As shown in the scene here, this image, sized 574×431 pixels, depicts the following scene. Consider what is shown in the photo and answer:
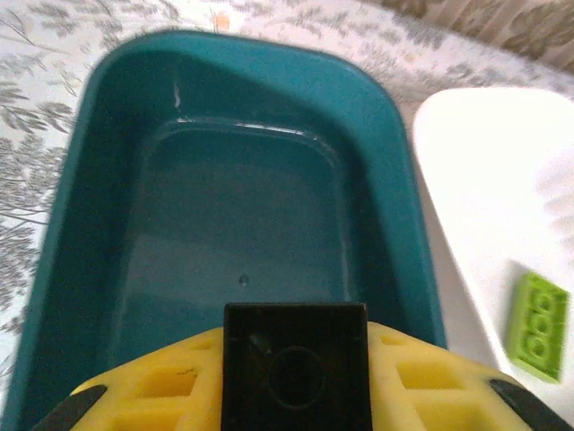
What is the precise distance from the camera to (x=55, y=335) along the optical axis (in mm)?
130

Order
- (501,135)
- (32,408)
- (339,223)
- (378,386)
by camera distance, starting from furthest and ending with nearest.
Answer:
(501,135) → (339,223) → (32,408) → (378,386)

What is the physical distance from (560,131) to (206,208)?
0.857 feet

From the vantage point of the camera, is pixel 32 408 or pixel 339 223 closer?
pixel 32 408

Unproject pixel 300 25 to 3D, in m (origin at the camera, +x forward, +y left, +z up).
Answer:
(0.305, -0.009, 0.167)

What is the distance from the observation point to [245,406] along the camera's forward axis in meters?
0.069

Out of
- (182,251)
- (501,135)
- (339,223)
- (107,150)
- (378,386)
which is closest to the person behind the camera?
(378,386)

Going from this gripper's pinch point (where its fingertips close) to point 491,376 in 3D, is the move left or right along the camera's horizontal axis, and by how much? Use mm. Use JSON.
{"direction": "right", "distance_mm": 35}

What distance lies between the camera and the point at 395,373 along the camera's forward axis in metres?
0.067

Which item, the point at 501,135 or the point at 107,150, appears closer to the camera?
the point at 107,150

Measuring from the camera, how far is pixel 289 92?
8.68 inches

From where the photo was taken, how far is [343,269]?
0.220 meters

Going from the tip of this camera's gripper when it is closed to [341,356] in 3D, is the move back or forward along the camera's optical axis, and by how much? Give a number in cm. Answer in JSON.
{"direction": "back", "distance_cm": 2.1}

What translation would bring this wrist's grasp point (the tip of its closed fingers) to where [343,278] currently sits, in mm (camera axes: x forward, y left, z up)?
(124, -31, -5)

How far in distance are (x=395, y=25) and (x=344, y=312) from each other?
0.345m

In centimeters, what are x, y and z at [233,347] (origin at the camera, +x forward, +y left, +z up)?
(7.2, 1.2, -2.7)

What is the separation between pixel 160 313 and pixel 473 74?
34.5 centimetres

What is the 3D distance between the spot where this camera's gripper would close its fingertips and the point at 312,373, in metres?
0.023

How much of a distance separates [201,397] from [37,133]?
0.224 metres

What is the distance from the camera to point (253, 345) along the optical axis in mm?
73

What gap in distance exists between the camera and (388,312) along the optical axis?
0.186 metres

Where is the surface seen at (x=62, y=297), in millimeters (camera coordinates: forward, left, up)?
(136, 89, -32)

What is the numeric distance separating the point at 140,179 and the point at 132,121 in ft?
0.111

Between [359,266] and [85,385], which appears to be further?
[359,266]

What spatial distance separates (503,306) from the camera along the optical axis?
239mm

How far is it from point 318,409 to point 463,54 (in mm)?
377

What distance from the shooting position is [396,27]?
33.5 centimetres
